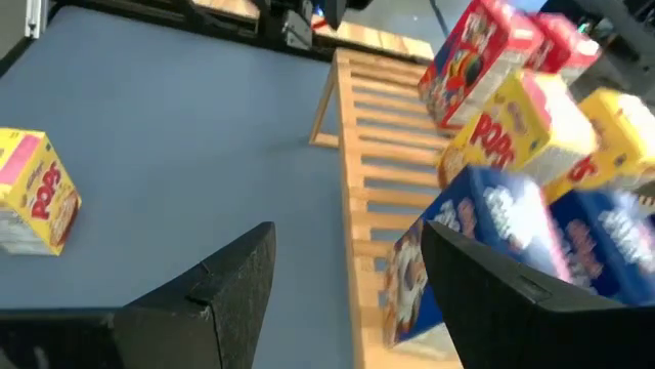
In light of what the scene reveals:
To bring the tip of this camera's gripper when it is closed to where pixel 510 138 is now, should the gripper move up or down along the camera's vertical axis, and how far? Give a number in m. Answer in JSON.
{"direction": "up", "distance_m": 0.050}

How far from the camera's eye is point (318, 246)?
451mm

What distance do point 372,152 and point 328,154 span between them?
0.219m

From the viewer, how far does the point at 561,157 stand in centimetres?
22.9

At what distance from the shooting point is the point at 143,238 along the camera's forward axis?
0.396m

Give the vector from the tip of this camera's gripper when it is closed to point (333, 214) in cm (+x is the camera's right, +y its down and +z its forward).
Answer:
(0.2, 3.1, 37.7)

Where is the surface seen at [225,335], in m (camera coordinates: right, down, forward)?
(-0.020, 0.031, 0.066)

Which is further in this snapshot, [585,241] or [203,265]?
[585,241]

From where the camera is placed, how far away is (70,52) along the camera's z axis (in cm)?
53.4

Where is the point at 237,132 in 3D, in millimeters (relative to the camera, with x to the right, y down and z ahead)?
(-138, -76, 528)

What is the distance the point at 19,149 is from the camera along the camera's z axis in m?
0.290

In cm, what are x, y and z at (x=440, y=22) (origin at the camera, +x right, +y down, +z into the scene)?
(109.2, -148.9, 310.8)

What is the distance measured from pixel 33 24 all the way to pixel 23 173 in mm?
407

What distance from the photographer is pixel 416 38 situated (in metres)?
2.771

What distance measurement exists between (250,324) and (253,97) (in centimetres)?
54.3

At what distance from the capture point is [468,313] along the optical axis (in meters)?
0.079

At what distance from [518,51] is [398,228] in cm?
20.2

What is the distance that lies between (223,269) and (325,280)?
1.218 feet

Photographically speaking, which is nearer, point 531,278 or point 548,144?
point 531,278

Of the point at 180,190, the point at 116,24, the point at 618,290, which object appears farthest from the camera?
the point at 116,24

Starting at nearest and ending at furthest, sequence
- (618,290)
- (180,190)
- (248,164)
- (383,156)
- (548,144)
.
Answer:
(618,290), (548,144), (383,156), (180,190), (248,164)

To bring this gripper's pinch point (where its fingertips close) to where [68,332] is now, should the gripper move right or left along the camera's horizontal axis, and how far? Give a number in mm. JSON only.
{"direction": "left", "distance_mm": 37}

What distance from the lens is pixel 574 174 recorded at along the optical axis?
0.282 metres

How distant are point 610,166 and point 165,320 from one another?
12.70 inches

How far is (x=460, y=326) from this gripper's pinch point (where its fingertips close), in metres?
0.040

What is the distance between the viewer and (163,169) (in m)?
0.456
